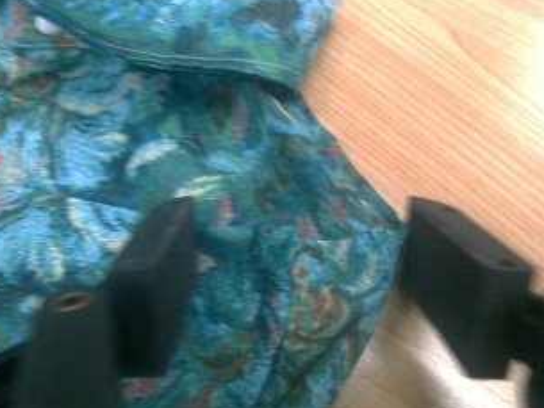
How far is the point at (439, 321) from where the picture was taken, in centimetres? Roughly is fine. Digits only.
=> 8
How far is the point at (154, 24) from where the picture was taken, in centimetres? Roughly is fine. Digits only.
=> 12
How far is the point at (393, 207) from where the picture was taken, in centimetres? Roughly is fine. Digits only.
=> 11
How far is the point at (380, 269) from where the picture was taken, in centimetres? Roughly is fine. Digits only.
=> 8
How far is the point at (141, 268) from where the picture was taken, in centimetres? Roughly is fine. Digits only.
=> 7
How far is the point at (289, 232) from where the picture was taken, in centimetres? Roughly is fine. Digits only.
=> 9
